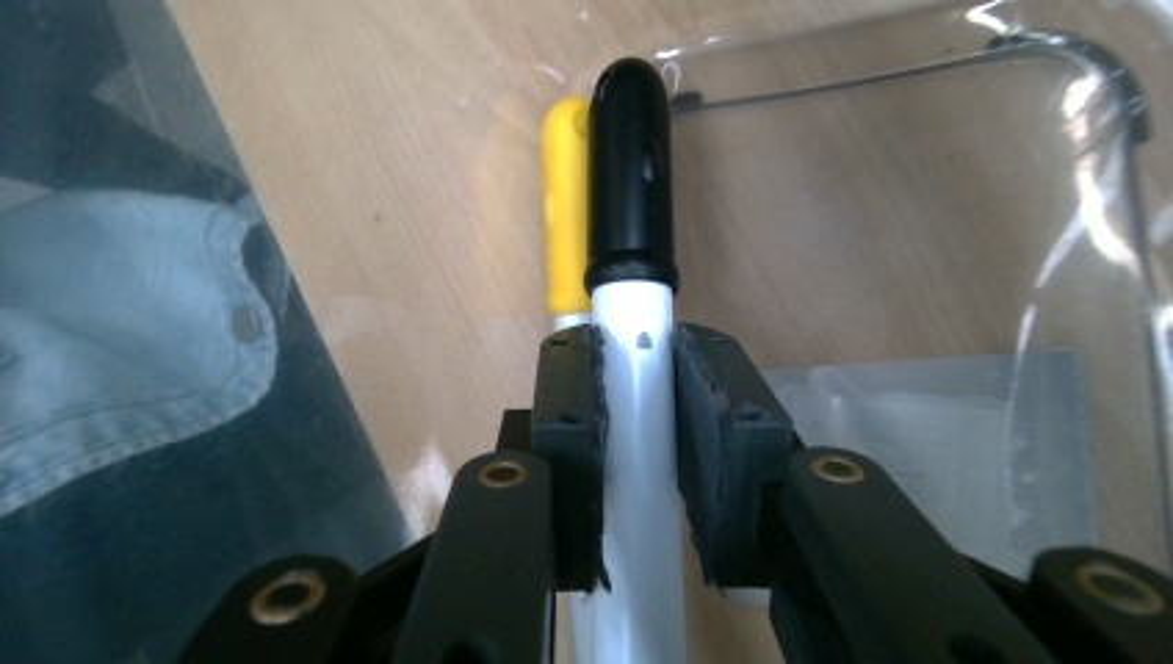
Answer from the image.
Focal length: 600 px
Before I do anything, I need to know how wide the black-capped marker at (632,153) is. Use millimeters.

14 millimetres

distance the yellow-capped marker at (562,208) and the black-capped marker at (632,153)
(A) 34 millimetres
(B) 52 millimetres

A

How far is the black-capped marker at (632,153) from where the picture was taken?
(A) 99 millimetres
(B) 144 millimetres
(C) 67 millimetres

A

